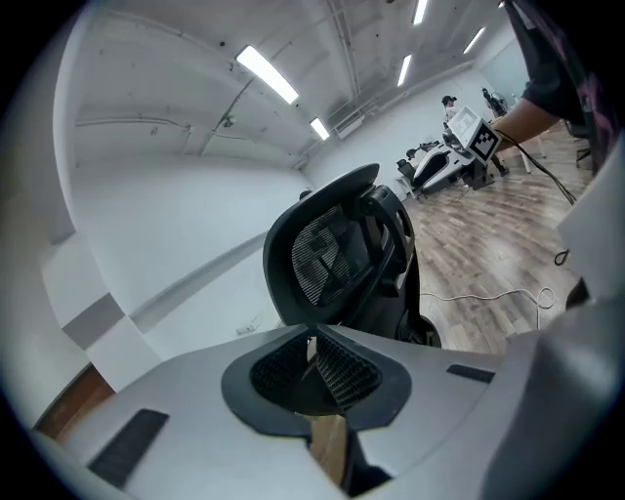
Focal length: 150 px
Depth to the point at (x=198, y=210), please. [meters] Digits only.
1.37

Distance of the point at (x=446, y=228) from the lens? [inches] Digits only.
65

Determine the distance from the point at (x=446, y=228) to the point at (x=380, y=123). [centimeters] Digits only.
455

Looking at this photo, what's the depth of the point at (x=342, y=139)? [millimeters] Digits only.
4463

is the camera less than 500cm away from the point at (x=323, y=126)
yes

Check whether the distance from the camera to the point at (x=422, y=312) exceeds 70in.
no

